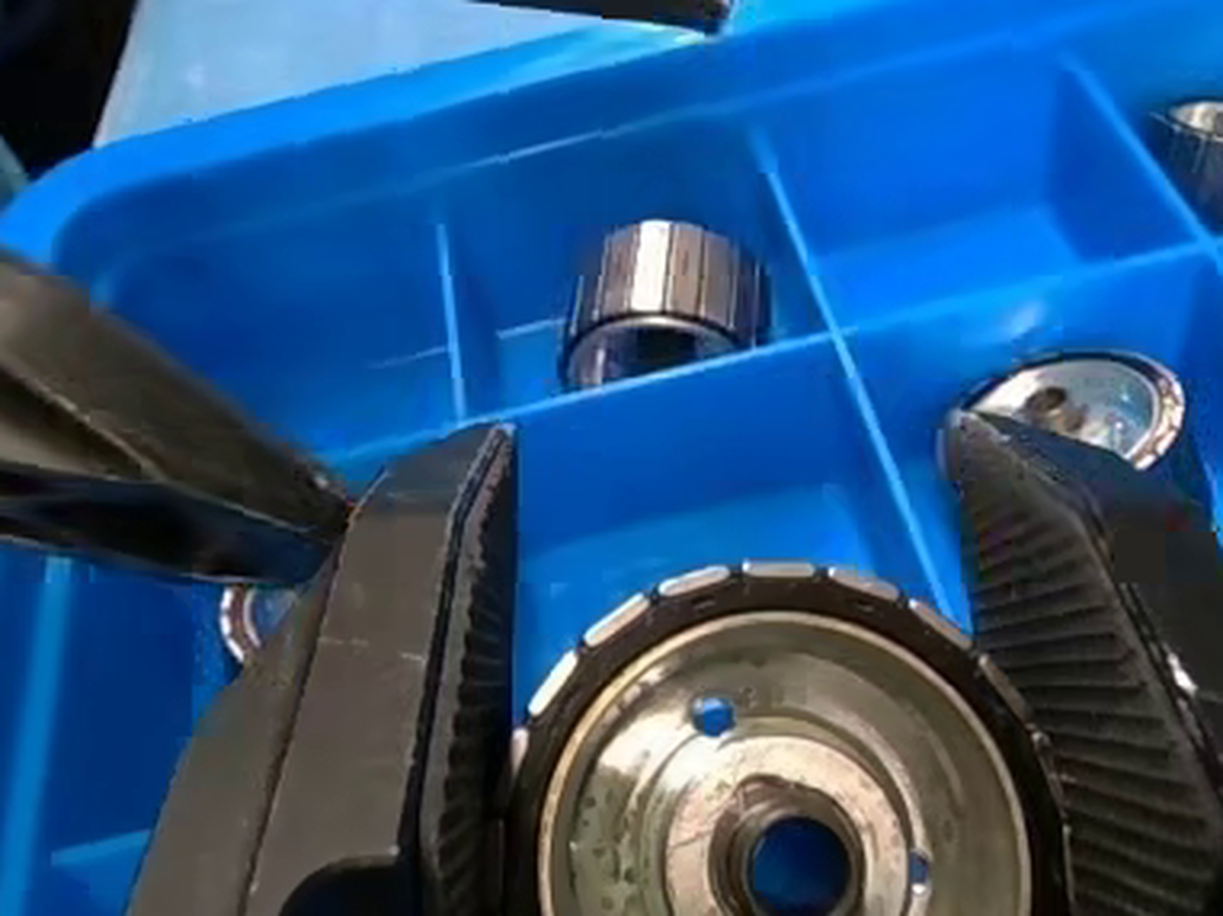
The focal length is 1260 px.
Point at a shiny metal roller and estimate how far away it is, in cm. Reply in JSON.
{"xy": [670, 296], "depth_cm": 18.9}
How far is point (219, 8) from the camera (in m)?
0.335
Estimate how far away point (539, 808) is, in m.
0.084
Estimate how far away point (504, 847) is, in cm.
8.2
